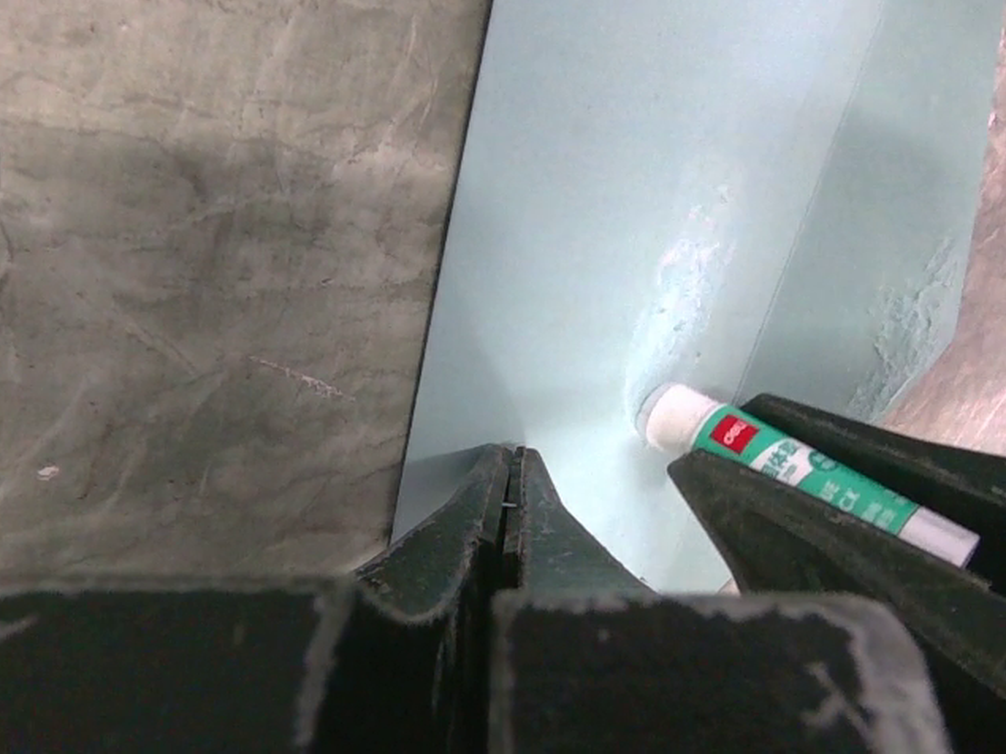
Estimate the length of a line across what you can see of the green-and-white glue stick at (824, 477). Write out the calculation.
Actual size: about 7.7 cm
Edges: (643, 405), (978, 539)
Apparent size = sqrt((978 - 643)^2 + (539 - 405)^2) = 361 px
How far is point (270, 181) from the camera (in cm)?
9.7
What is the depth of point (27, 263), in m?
0.08
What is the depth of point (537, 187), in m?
0.12
